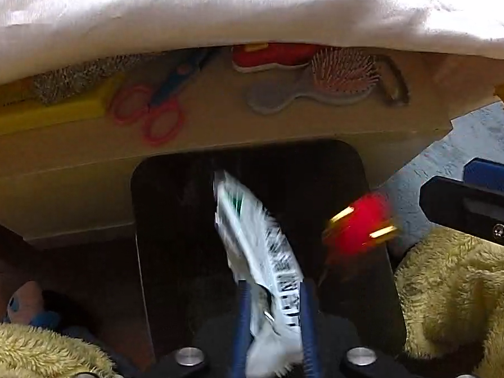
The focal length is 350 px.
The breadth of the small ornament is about twenty-nine millimetres.
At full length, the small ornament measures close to forty-seven millimetres.
